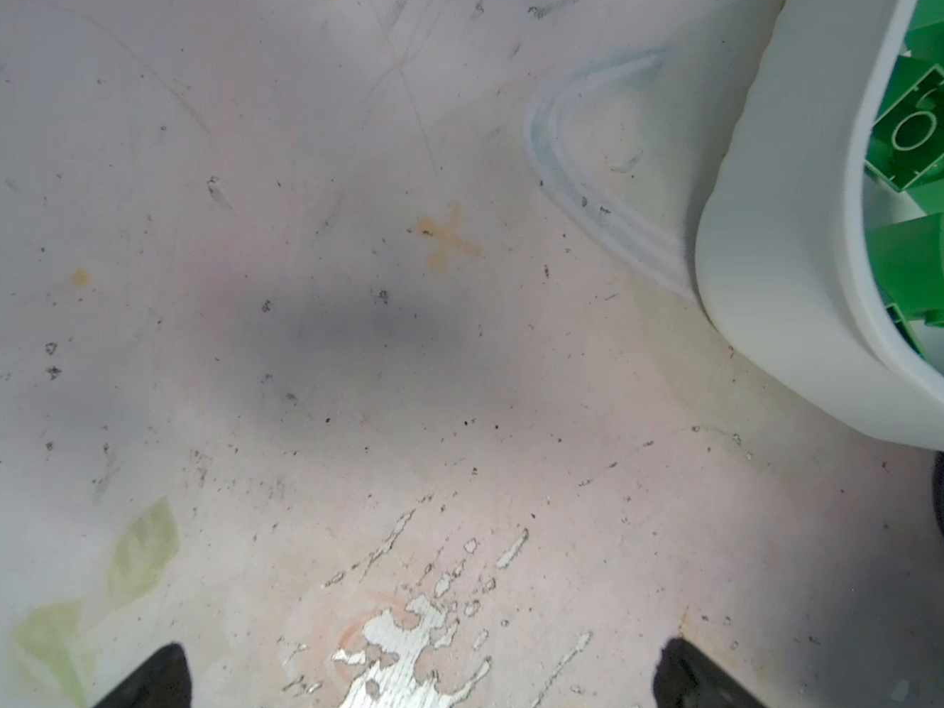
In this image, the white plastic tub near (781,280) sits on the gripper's right.
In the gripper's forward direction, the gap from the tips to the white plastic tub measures 0.08 meters.
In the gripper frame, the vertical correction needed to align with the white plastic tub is 0.05 meters up.
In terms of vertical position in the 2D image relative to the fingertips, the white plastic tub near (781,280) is further up.
